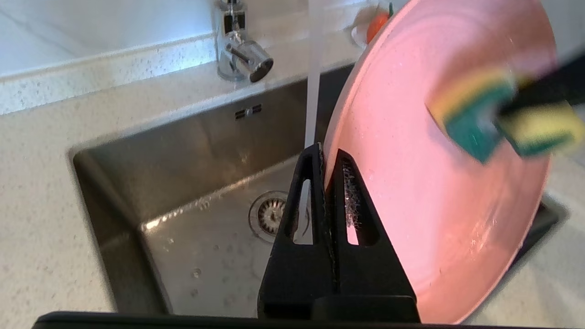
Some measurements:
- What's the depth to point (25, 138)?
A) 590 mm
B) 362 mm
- B) 362 mm
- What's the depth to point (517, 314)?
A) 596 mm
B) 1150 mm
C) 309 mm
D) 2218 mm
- C) 309 mm
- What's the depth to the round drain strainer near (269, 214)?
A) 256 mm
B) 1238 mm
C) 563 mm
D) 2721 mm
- C) 563 mm
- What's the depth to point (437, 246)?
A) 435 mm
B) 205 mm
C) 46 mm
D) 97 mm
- B) 205 mm
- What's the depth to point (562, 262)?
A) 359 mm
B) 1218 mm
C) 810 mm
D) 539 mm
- A) 359 mm
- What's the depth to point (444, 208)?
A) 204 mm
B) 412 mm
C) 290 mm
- A) 204 mm
